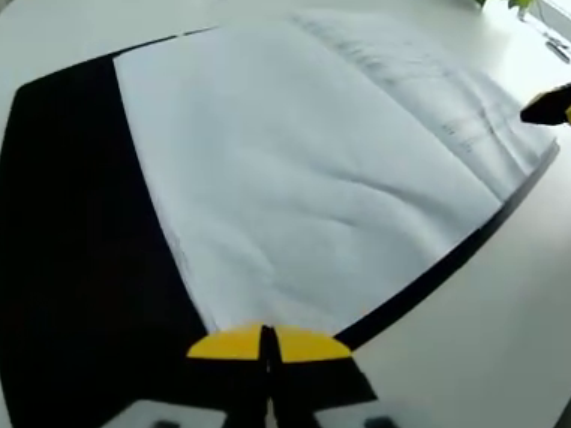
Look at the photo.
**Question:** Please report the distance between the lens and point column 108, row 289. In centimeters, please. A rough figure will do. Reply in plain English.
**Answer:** Measured from the camera, point column 108, row 289 is 13 cm away.

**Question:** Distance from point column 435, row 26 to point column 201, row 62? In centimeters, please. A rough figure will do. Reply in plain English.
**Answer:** The real-world distance between point column 201, row 62 and point column 435, row 26 is approximately 40 cm.

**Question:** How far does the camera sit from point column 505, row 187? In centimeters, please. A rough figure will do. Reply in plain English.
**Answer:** From where the picture was taken, point column 505, row 187 is about 18 cm away.

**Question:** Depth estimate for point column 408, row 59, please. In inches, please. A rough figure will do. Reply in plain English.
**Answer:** Point column 408, row 59 is at a depth of 11 in.

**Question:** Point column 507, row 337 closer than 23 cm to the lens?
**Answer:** Yes.

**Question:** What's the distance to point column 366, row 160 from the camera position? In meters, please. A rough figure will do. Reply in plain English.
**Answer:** Relative to the camera, point column 366, row 160 sits at a depth of 0.19 m.

